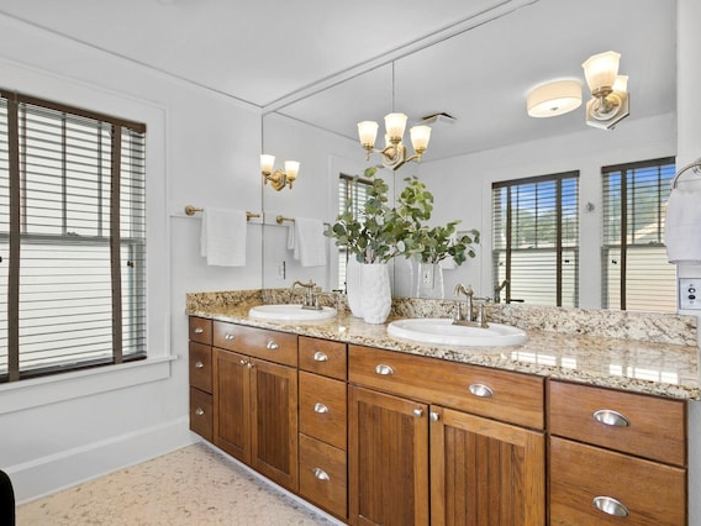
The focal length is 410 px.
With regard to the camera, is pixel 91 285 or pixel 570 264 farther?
pixel 91 285

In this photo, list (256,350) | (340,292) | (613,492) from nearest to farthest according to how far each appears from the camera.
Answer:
(613,492) < (256,350) < (340,292)

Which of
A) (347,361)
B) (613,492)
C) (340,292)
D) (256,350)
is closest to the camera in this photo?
(613,492)

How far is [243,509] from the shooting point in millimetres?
1969

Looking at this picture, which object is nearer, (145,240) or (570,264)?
(570,264)

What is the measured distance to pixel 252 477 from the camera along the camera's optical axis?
227 cm

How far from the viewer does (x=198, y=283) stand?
2715mm

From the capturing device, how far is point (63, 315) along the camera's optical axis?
215cm

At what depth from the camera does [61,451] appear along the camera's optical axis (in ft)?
7.01

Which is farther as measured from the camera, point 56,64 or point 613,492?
point 56,64

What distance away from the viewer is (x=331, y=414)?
5.66ft

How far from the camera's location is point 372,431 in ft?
5.21

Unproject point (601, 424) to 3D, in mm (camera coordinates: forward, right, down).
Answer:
(1079, 654, 420)

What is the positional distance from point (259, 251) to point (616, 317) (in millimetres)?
2266

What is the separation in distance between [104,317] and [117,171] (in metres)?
0.84

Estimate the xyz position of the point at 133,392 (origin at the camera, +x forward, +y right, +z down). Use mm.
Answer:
(2427, -1295, 771)

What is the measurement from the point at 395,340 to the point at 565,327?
729 millimetres

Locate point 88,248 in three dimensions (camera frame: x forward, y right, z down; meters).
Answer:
(2.23, -1.44, -0.08)

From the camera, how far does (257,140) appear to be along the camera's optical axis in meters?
3.05

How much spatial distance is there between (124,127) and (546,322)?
2.47 m

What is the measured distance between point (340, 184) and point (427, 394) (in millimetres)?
1511

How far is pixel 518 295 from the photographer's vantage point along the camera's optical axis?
182cm

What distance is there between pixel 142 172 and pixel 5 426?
1.49 m
